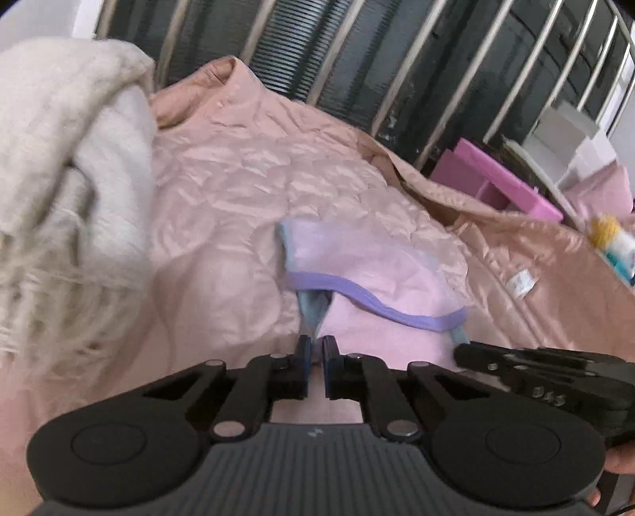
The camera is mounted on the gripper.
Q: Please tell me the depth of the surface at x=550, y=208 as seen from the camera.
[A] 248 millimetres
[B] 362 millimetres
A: B
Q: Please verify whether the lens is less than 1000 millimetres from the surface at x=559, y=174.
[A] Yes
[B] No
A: A
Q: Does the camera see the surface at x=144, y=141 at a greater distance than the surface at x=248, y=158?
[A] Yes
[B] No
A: B
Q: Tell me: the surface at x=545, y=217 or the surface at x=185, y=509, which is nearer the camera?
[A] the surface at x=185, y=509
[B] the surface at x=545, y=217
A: A
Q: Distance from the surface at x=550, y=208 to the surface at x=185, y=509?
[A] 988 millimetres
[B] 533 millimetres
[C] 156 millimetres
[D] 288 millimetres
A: B
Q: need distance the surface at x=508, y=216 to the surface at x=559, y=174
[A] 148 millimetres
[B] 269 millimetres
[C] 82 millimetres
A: B
